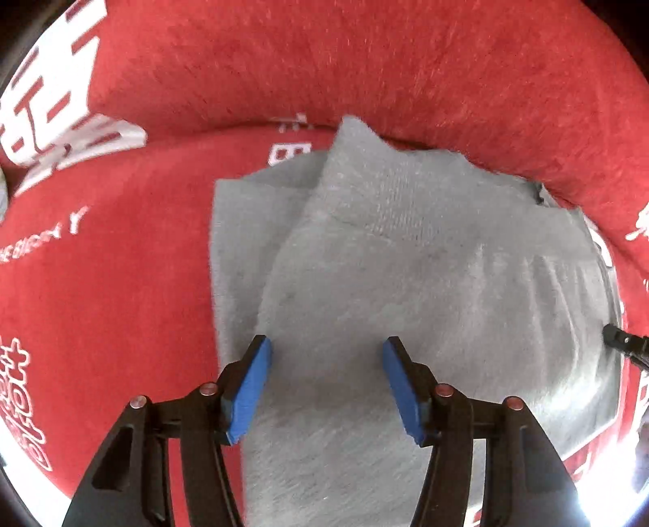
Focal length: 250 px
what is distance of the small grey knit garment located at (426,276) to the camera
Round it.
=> 13 cm
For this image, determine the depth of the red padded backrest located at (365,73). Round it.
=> 14 cm
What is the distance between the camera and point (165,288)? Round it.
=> 16 cm
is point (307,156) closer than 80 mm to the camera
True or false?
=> false
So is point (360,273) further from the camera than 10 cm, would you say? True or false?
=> true
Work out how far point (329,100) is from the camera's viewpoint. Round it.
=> 17 cm
